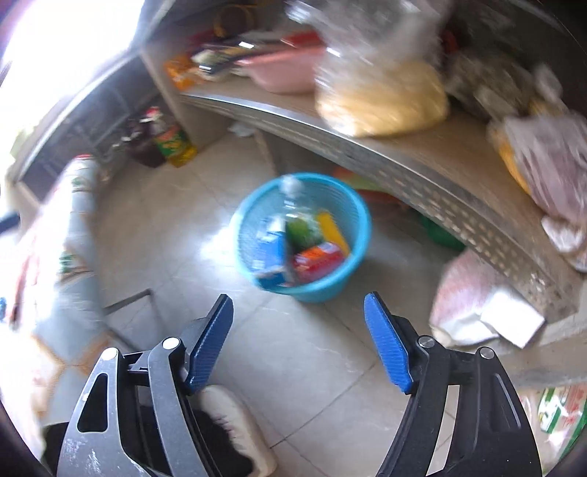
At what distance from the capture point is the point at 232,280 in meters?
0.609

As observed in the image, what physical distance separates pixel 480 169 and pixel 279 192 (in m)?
0.377

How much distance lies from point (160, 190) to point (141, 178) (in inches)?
13.73

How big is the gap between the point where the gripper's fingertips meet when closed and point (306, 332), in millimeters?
408

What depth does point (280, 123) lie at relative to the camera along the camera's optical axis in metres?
0.359

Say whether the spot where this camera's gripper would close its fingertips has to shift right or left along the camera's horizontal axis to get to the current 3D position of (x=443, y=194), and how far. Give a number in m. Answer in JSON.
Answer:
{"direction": "right", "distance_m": 0.157}

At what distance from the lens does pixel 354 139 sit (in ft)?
0.860

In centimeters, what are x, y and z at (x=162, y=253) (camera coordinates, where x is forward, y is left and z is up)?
(72.5, 51.1, -4.6)

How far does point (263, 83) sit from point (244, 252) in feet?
1.121

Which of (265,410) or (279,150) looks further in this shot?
(279,150)

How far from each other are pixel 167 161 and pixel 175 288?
83.4cm

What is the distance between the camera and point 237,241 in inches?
15.98

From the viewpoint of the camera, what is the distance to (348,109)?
0.258 meters

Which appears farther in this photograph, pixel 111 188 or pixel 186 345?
pixel 111 188

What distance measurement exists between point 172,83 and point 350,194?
93.0 centimetres

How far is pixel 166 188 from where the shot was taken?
0.939m

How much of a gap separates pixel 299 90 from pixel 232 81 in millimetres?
332

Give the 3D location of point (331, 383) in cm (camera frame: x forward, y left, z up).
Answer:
(42.4, -6.8, -31.5)

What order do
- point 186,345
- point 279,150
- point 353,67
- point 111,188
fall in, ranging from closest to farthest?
point 186,345
point 353,67
point 279,150
point 111,188

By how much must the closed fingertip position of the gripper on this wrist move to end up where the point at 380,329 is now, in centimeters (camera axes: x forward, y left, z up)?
(-3.6, -3.6, -0.4)

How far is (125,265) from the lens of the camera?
0.746 meters

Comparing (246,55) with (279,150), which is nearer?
(246,55)

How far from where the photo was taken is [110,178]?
3.752ft

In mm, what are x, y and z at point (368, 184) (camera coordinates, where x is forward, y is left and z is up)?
(517, -165, 139)

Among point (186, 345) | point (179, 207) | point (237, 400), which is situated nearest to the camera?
point (186, 345)

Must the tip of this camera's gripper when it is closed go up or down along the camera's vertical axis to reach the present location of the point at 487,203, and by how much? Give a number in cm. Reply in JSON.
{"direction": "up", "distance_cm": 7.6}

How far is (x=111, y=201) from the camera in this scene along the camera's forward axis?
1087 millimetres
